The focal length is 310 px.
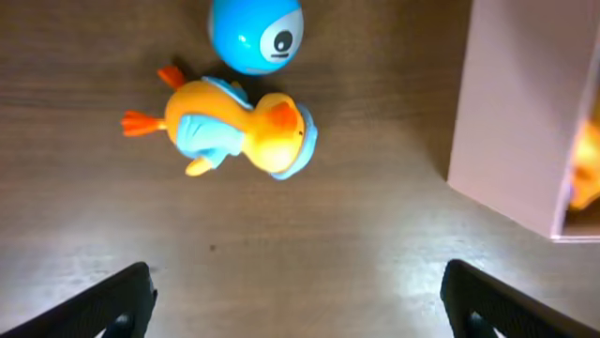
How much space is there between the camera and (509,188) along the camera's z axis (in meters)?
0.195

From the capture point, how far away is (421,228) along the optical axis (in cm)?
27.7

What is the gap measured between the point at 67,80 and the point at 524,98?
1.018 ft

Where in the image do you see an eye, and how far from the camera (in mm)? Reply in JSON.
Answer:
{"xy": [283, 40], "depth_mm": 181}

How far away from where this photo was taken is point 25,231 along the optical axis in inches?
9.72

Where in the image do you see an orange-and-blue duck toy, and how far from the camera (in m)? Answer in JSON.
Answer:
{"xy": [233, 127], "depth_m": 0.193}

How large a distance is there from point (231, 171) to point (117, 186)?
0.302 ft

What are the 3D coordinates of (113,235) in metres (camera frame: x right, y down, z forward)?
(-0.158, 0.055, 0.254)

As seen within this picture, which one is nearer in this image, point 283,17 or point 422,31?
point 283,17

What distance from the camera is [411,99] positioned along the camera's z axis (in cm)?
24.7

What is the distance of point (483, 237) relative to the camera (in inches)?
11.24

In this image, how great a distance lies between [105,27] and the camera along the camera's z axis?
21.5cm

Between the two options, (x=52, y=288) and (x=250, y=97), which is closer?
(x=250, y=97)

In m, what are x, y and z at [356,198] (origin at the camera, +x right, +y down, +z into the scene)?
(0.048, 0.025, 0.265)

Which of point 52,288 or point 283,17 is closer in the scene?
point 283,17

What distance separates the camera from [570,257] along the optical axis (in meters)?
0.301

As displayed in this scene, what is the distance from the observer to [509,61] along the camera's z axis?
0.637ft

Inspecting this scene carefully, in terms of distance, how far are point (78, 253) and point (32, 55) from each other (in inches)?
6.22

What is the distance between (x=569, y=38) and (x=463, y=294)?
0.154 m
